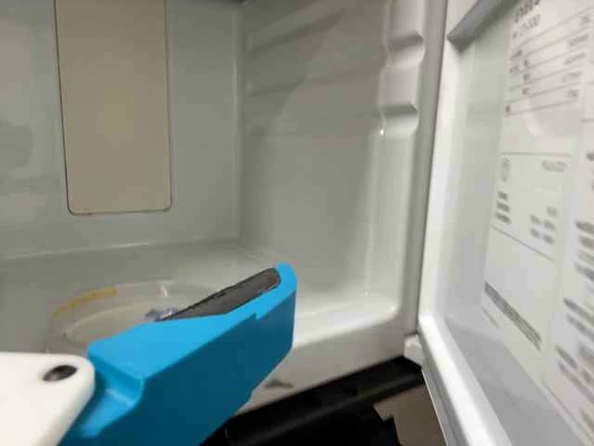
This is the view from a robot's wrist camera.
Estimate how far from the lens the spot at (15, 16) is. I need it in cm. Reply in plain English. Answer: The range from the camera to the spot at (15, 16) is 35.6 centimeters.
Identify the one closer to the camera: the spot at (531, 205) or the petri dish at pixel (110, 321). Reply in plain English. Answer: Of the spot at (531, 205) and the petri dish at pixel (110, 321), the lower depth value goes to the spot at (531, 205).
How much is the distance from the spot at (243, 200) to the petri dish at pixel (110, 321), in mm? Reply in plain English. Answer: The actual distance between the spot at (243, 200) and the petri dish at pixel (110, 321) is close to 241 millimeters.
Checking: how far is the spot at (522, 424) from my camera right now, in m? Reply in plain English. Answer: The estimated depth of the spot at (522, 424) from the camera is 0.134 meters.
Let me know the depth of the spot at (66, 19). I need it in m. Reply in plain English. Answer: Measured from the camera, the spot at (66, 19) is 0.375 meters away.
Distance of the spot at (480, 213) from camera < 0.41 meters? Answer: Yes
